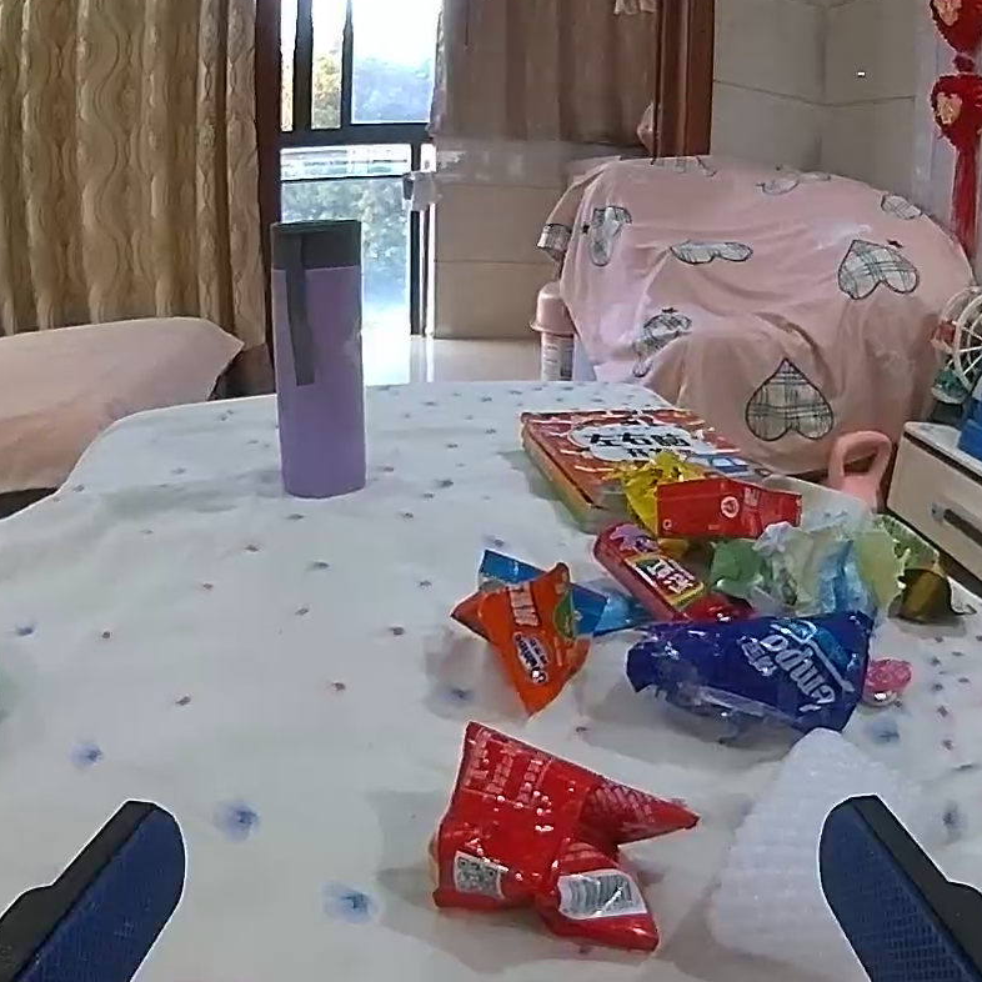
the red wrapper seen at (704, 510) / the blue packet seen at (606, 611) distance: 3.0in
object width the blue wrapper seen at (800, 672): 1.7in
